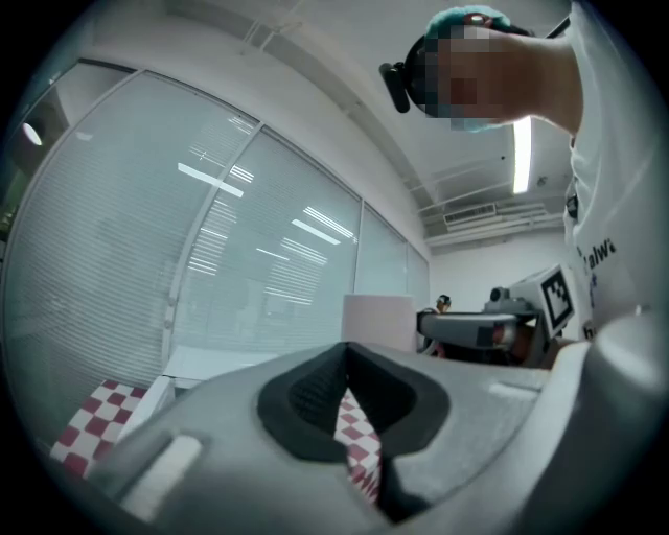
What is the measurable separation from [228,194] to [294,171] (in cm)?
55.9

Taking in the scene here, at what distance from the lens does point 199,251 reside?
24.25 inches

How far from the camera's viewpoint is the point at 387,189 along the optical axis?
219.1 centimetres

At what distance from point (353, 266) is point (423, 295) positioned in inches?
83.37

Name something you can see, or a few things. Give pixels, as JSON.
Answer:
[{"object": "cup", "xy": [377, 319]}]

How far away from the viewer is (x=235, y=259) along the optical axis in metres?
0.747

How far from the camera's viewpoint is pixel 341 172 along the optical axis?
1499 mm

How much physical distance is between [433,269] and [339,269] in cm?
294.8

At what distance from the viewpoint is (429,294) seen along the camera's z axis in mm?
3108

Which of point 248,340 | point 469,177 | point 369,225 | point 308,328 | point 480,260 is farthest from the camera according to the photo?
point 480,260

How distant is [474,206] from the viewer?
2.460m

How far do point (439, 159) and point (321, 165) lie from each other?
7.017 feet

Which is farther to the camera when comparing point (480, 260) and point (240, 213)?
point (480, 260)

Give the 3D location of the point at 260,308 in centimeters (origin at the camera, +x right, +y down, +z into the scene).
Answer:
(-42.8, 23.7, 81.1)

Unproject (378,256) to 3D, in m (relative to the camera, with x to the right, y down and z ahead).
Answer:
(0.477, -0.113, 1.795)

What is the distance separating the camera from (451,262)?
307.9cm

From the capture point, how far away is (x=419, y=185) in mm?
2728
